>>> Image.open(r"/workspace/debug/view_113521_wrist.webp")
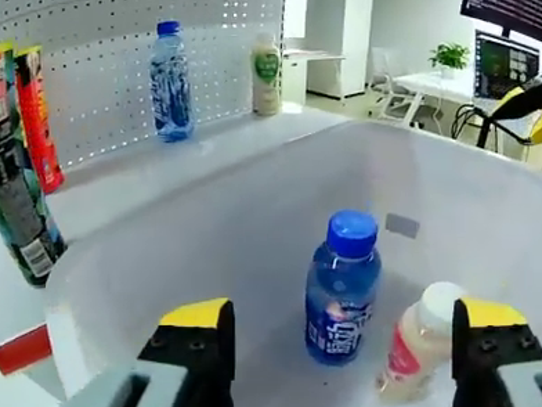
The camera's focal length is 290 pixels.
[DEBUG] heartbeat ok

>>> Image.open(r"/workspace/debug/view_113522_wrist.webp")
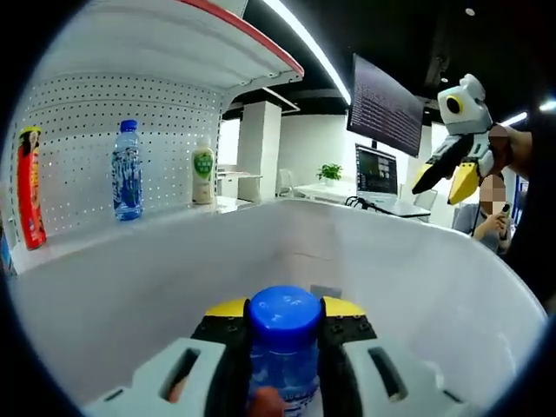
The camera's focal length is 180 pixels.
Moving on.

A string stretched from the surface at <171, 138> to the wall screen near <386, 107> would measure 84.9 cm.
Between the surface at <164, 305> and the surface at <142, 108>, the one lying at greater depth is the surface at <142, 108>.
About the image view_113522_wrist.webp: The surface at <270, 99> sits 410.2 cm from the camera.
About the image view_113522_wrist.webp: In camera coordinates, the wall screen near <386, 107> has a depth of 63.5 cm.
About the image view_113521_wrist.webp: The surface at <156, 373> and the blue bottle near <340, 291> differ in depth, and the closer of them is the surface at <156, 373>.
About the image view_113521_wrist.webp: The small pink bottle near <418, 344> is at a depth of 19.2 cm.
